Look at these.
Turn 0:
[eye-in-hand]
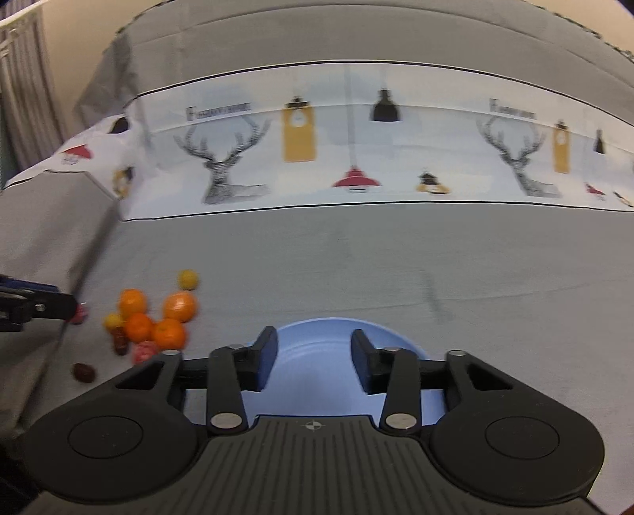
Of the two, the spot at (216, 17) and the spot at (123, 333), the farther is the spot at (216, 17).
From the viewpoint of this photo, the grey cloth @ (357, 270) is 14.1 inches away.
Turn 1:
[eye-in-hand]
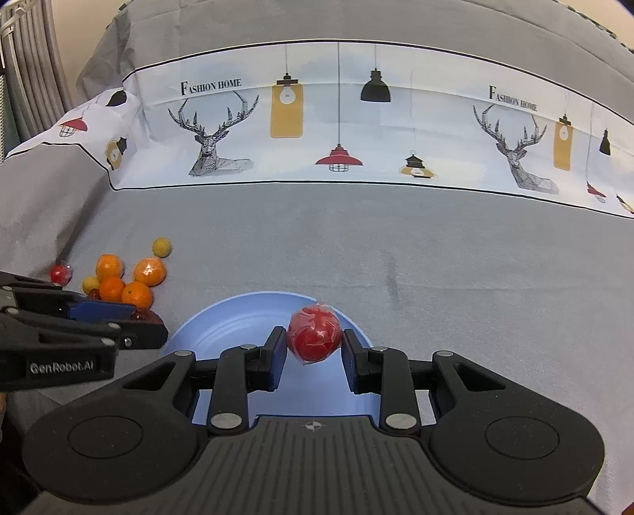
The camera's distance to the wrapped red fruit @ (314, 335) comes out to 5.1 inches.
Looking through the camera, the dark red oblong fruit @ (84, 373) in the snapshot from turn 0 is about 9.3 inches away.
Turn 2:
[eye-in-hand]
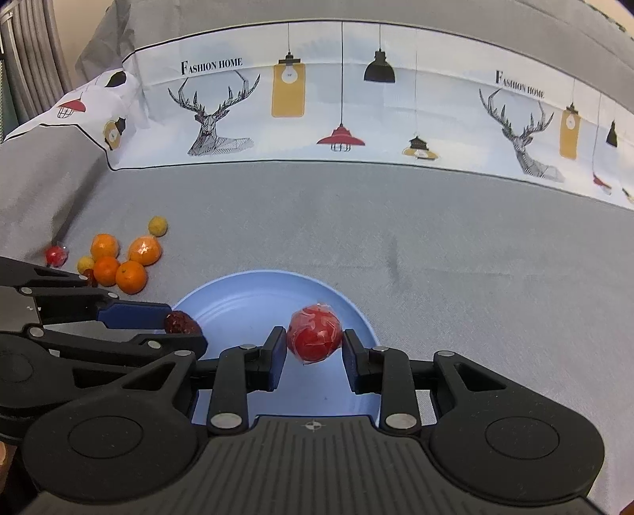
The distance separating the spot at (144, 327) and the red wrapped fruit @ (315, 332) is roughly 4.8 inches.
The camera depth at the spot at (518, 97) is 16.7 inches.
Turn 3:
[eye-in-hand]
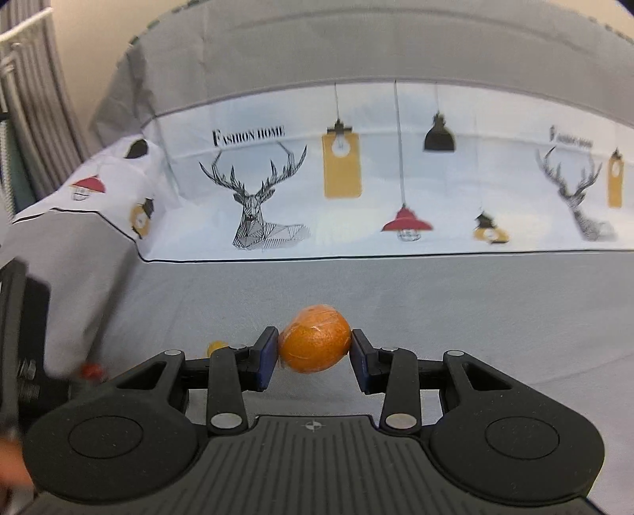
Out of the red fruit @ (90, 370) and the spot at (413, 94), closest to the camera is the red fruit @ (90, 370).
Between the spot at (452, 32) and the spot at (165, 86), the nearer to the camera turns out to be the spot at (452, 32).
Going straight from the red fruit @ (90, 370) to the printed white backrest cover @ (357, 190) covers 19.1 inches.
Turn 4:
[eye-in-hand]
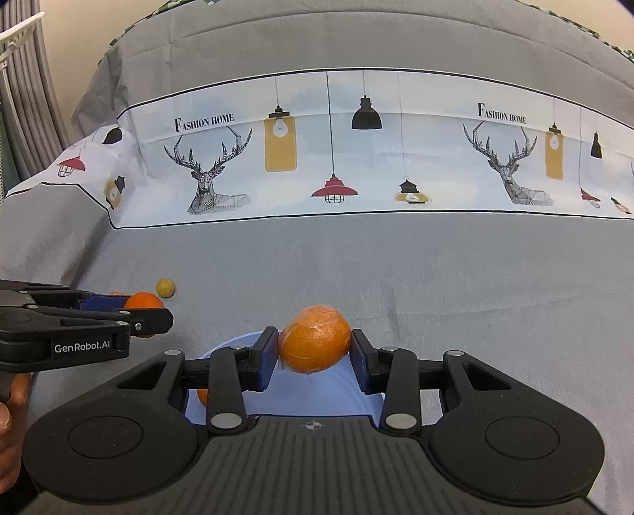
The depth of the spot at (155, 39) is 17.2 inches.
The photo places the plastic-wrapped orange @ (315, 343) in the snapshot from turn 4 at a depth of 5.0 inches.
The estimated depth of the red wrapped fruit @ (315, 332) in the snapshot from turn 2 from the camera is 5.2 inches.
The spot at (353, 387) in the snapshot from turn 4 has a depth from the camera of 10.1 inches.
